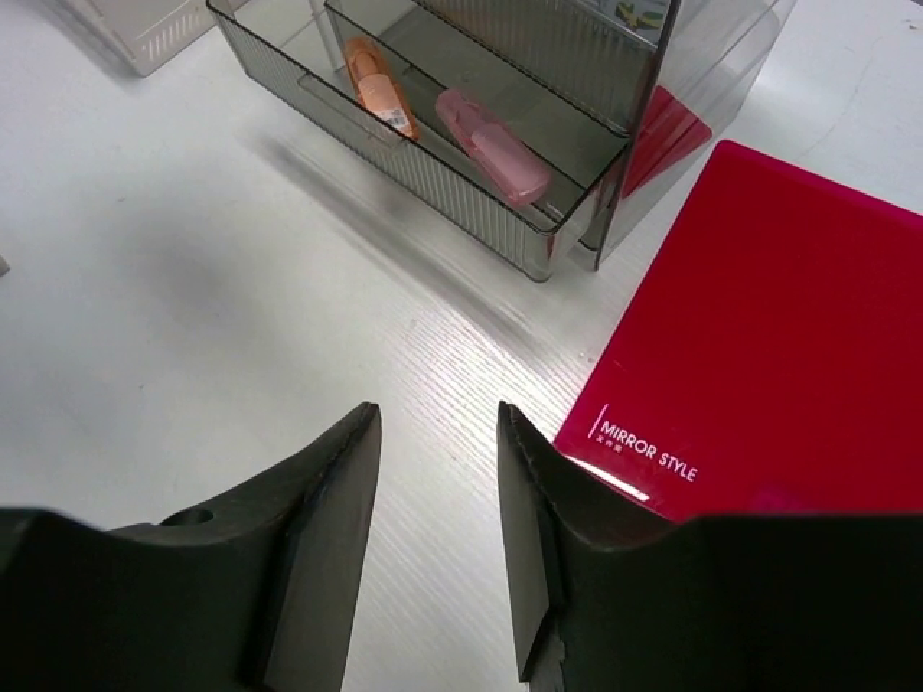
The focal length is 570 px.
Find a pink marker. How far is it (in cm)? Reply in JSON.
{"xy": [508, 162], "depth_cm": 29.6}
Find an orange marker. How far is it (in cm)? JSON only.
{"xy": [377, 87], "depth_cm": 32.0}
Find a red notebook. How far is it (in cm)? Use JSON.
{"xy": [754, 385], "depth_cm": 30.9}
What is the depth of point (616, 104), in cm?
24.5
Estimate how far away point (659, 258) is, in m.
0.344
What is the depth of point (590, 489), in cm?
9.2
